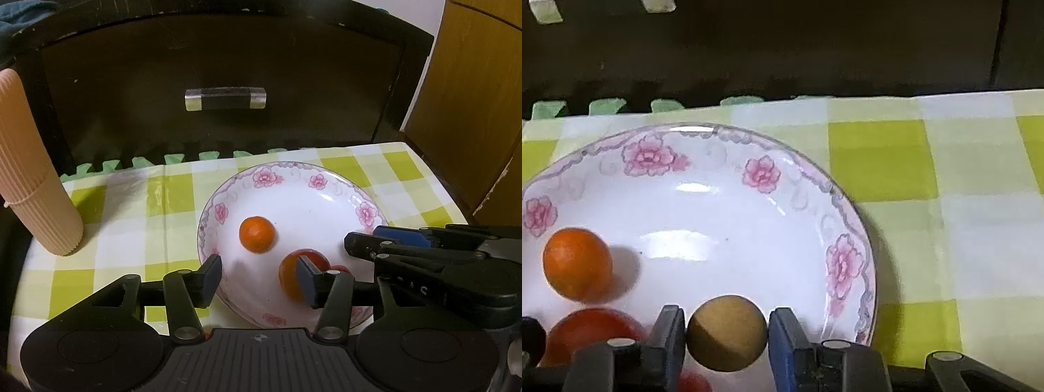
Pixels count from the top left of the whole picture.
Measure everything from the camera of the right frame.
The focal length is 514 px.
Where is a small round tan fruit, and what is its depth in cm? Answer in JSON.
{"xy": [726, 334], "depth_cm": 13.2}
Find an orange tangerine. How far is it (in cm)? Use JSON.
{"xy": [577, 263], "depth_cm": 21.2}
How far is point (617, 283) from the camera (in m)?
0.230
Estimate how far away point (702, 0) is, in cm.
27.1
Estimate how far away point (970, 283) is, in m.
0.206
